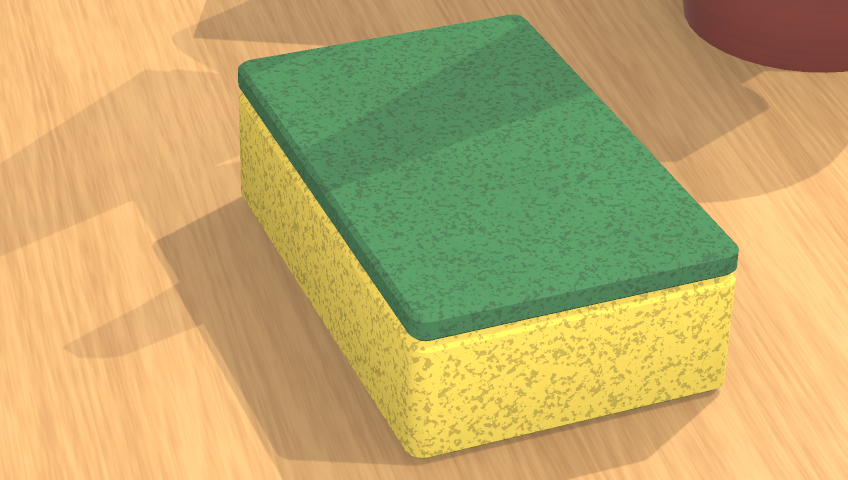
> depth of the sponge @ (482,233)
[cm]
46.6
> What's the depth to the point at (237,454) in cm?
46.2
> Okay, the point at (670,163) versus the point at (711,459): which one's closer to the camera?
point at (711,459)
